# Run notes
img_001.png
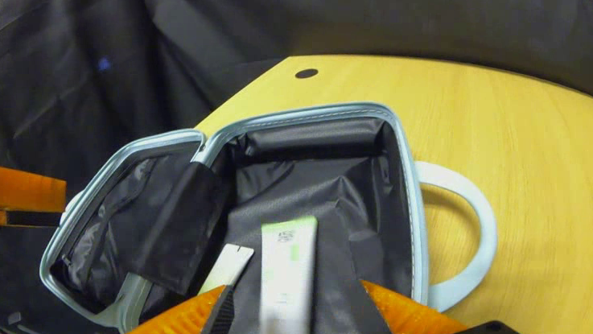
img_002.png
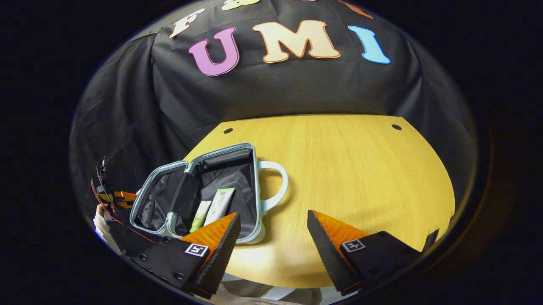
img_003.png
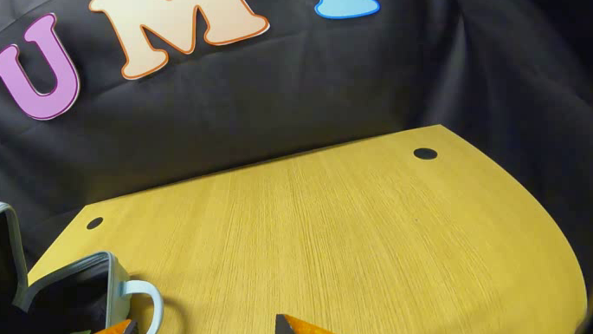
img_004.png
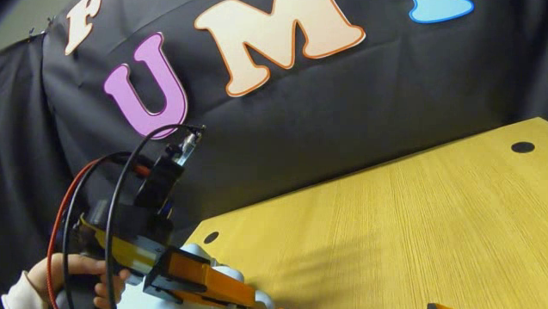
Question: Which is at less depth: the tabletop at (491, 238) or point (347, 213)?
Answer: The tabletop at (491, 238)

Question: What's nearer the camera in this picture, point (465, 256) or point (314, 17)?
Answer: Point (465, 256)

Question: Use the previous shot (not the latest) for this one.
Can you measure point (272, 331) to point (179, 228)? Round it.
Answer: 33 cm

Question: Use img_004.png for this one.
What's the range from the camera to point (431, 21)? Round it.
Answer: 51 cm

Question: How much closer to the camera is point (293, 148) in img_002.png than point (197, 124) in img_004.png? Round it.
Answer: 28 cm

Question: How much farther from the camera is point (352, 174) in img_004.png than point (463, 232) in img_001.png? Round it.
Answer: 49 cm

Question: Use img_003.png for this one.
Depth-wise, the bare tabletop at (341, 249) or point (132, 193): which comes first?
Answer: The bare tabletop at (341, 249)

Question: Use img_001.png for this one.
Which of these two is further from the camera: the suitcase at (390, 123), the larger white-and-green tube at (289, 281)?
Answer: The suitcase

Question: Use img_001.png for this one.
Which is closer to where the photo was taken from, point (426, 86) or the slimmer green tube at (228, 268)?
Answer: The slimmer green tube at (228, 268)

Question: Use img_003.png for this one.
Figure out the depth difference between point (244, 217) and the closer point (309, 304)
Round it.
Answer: 21 cm

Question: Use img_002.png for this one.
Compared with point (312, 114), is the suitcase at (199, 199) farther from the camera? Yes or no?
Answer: No

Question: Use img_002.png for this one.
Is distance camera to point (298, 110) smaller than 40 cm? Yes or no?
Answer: No

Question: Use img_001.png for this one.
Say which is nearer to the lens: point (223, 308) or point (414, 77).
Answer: Point (223, 308)

